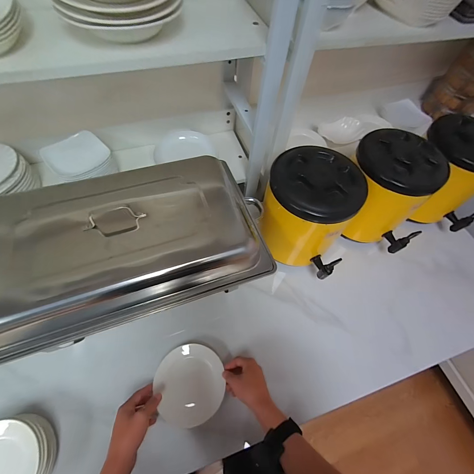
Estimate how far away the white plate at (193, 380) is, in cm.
55.6
